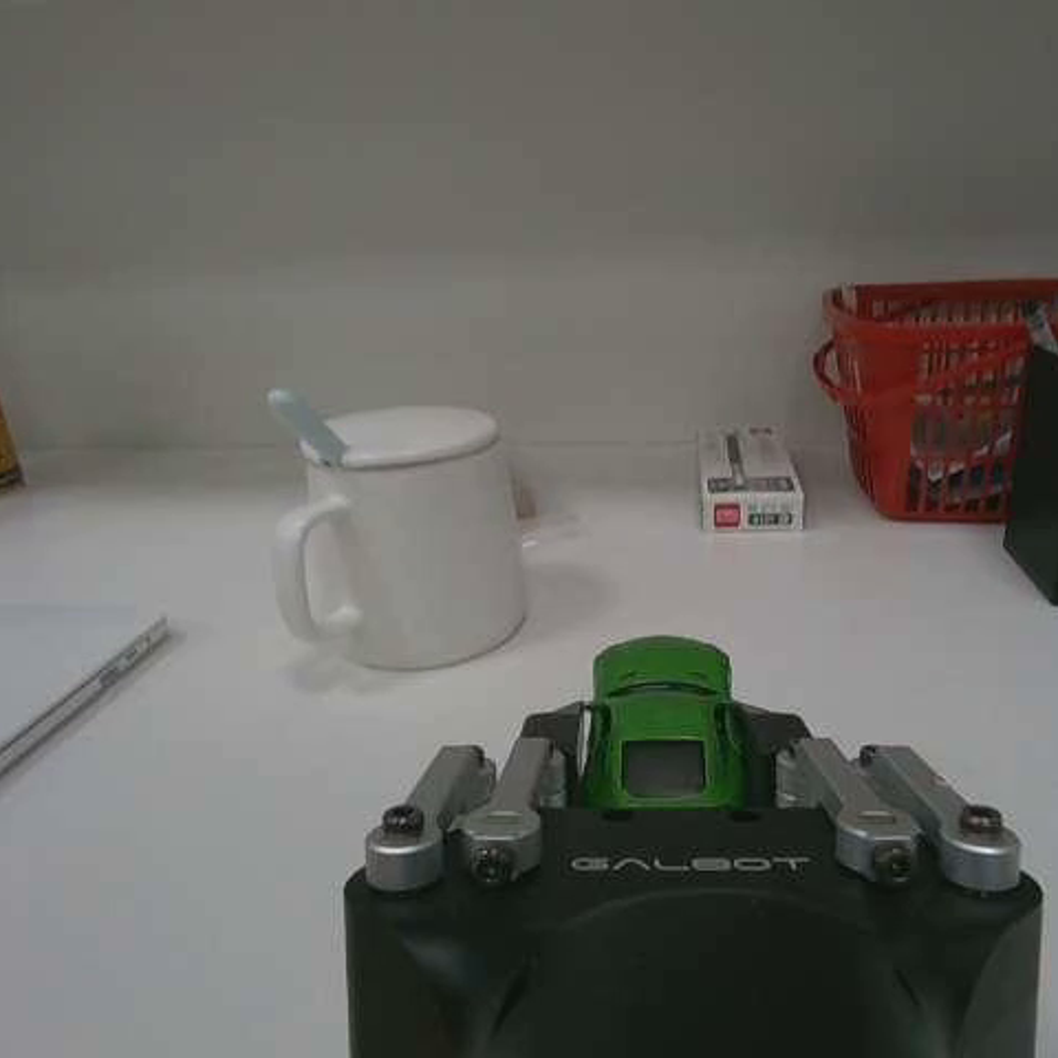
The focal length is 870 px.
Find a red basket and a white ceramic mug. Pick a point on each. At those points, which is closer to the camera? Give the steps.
Red basket: pixel (929, 353), depth ≈ 44.0 cm
White ceramic mug: pixel (419, 556), depth ≈ 35.2 cm
Comparison: 35.2 < 44.0
Closer: white ceramic mug
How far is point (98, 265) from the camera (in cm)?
68.2
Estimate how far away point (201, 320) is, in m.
0.688
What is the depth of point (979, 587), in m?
0.417
